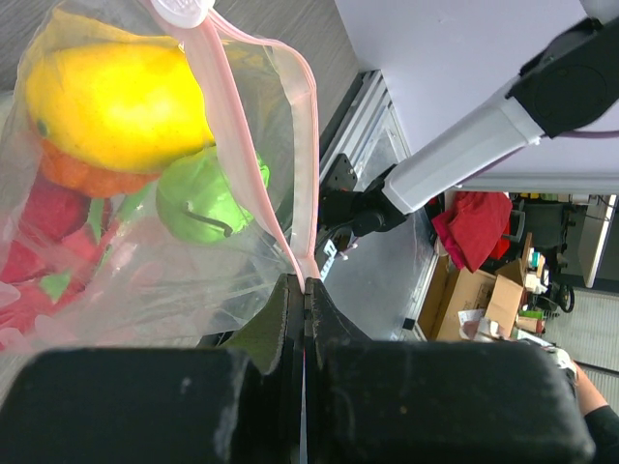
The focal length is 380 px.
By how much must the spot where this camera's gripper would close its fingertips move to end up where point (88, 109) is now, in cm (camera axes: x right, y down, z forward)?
(-8.8, -7.0, 0.5)

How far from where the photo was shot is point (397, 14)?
621 millimetres

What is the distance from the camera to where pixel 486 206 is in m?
0.96

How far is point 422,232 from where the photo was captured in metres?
0.98

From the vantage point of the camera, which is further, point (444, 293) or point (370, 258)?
point (444, 293)

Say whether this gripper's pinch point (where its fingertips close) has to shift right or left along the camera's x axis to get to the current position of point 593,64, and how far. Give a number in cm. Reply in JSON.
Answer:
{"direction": "right", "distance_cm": 22.3}

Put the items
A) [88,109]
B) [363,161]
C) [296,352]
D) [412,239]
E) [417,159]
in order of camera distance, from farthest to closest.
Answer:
[412,239] > [363,161] > [417,159] > [88,109] > [296,352]

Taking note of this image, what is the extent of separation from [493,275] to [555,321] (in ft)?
10.37

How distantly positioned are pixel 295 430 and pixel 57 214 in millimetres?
180

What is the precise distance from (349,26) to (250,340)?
0.70 metres

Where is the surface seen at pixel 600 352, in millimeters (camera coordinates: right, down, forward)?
(2747, 1121, 3559)

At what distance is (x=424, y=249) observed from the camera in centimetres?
100.9

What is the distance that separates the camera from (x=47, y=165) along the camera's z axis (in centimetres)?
18.2

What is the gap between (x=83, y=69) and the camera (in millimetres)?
154

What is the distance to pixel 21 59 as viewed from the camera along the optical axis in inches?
11.02

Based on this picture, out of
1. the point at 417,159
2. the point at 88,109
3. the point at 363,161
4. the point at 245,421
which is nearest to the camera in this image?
the point at 245,421

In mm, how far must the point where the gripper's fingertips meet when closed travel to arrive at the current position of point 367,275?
631

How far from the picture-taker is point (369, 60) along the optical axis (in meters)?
0.72

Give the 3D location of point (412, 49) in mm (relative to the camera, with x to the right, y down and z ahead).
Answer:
(180, -325, 665)

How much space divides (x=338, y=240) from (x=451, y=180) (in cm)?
26.6

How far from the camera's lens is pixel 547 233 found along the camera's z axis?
3.90 m

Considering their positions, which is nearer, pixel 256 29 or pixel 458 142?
pixel 458 142

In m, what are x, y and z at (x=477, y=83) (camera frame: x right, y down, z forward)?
(0.296, -0.267, 0.668)

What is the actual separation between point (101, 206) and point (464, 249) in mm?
925

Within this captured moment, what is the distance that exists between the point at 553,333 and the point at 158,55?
4574mm

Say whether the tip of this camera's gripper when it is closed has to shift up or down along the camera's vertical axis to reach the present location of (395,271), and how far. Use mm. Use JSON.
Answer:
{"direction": "down", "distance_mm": 67}
